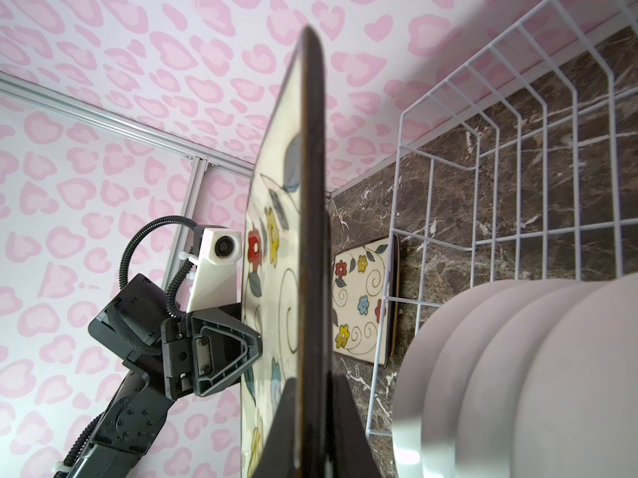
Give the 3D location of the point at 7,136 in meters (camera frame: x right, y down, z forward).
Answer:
(-0.712, -0.220, 0.593)

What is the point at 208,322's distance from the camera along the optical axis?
22.4 cm

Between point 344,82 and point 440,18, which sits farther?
point 344,82

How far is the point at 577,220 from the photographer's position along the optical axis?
0.882 ft

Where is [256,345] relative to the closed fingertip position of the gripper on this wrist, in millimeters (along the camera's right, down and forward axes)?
(-42, 21, 97)

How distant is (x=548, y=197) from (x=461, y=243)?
0.360 ft

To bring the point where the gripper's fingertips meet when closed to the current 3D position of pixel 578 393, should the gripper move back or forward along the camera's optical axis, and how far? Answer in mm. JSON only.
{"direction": "forward", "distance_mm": 18}

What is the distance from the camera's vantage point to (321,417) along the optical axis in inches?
2.64

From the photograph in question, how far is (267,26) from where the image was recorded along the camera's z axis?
386 millimetres

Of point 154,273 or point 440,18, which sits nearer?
point 440,18

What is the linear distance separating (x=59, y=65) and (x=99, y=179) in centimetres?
23.0

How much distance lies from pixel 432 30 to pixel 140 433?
0.564m

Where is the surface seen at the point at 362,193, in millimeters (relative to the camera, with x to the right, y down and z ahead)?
(106, -106, 668)

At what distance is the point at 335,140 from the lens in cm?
60.5

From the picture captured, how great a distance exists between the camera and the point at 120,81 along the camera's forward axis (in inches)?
21.69

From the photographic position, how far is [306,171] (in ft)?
0.228

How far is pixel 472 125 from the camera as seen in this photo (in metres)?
0.414

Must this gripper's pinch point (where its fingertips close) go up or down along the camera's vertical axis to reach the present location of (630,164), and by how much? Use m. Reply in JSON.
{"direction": "up", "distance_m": 0.113}

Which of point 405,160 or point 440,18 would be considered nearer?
point 440,18

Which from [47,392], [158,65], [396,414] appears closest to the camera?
[396,414]

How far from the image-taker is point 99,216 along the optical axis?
2.123 feet

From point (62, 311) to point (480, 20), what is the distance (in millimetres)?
923

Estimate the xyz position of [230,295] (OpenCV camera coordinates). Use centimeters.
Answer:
(-9.0, 5.4, 26.8)

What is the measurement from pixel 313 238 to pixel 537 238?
0.333 meters

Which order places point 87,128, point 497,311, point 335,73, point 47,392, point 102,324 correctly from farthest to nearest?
point 87,128 > point 47,392 > point 335,73 > point 102,324 > point 497,311

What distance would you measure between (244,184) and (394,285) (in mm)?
541

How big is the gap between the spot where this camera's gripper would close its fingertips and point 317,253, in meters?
0.054
